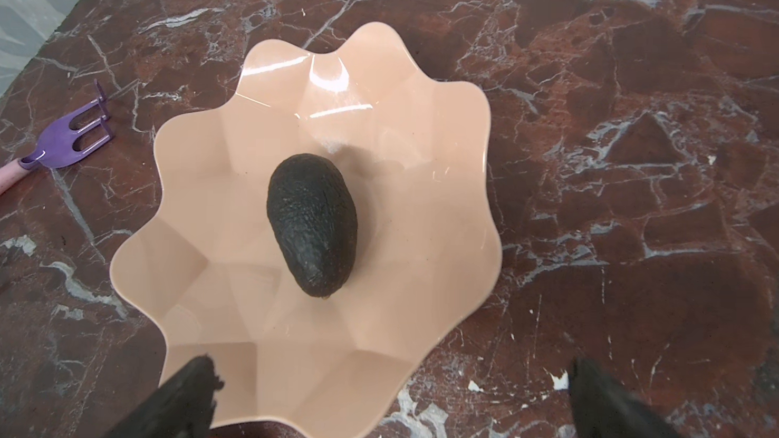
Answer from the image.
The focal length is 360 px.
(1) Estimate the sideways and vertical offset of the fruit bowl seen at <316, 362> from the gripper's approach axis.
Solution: Shift 3.9 cm to the left and 10.3 cm down.
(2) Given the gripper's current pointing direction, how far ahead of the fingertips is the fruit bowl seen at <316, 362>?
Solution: Roughly 8.0 cm ahead of the tips.
